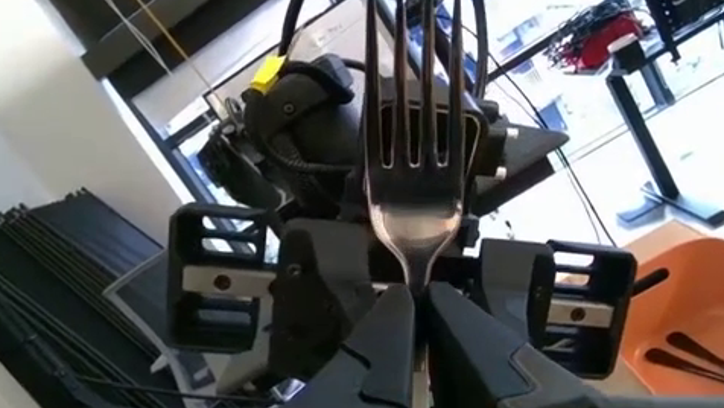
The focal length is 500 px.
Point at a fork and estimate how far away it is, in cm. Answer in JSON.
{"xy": [412, 165], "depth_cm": 11.6}
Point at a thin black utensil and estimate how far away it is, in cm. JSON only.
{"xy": [679, 340], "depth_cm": 48.4}
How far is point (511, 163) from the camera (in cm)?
84.0
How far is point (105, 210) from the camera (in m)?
3.214
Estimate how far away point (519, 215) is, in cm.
317.4
